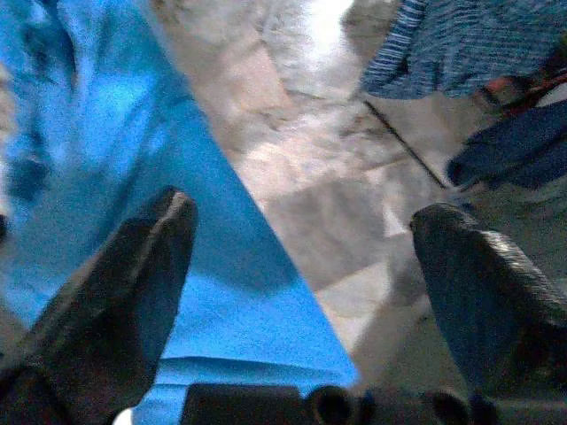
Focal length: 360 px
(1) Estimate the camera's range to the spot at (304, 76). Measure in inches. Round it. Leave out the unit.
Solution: 48
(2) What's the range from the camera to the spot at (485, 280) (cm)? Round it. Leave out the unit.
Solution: 7
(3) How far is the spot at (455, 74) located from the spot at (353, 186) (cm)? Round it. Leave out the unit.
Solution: 46
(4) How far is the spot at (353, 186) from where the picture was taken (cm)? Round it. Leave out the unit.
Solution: 117
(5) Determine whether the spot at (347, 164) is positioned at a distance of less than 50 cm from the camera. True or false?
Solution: false
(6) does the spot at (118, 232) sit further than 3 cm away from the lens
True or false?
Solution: true
